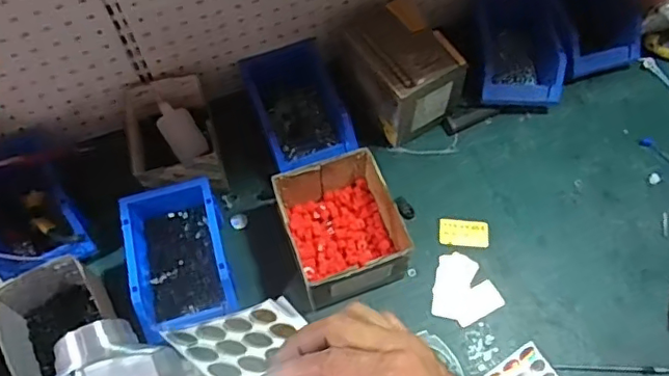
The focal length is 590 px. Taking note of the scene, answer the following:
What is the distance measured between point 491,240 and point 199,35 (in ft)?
1.56

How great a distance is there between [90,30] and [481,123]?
0.55 m

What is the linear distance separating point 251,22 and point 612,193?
0.55 metres

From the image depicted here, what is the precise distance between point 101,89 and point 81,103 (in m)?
0.04

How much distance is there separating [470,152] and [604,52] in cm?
27.9

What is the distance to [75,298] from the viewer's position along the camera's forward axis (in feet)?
2.43

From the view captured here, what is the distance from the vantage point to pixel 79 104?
2.607 ft

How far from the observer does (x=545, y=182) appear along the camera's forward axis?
831mm

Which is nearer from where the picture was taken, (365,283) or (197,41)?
(365,283)

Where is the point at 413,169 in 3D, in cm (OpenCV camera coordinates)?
(11.3, -2.6, 83.1)

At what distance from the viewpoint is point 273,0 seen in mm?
764

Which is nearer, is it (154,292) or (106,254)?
(154,292)

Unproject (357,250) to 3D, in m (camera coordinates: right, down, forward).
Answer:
(0.030, 0.082, 0.759)

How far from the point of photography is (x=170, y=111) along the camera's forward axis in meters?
0.79

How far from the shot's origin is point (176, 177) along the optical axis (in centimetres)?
73.2

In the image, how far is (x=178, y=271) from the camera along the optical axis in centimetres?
75.7

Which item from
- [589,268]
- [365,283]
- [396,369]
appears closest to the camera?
[396,369]

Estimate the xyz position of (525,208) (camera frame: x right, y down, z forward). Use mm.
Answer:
(265, 28, 814)

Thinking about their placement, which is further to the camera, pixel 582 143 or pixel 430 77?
pixel 582 143

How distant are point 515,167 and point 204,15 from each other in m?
0.47

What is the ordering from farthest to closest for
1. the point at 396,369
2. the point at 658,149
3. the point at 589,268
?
the point at 658,149, the point at 589,268, the point at 396,369

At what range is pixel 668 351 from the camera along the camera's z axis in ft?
2.36

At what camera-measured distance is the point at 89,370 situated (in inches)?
20.53
